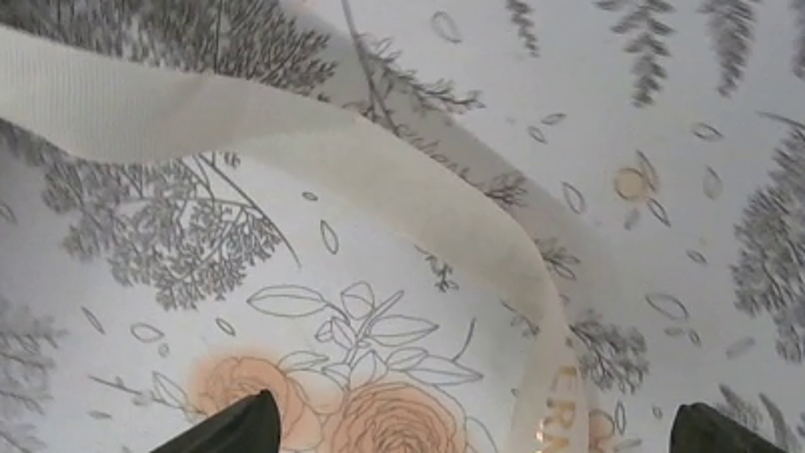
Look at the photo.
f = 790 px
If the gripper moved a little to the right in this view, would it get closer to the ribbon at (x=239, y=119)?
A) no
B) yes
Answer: A) no
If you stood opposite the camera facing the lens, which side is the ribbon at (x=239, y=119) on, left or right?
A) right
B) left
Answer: A) right
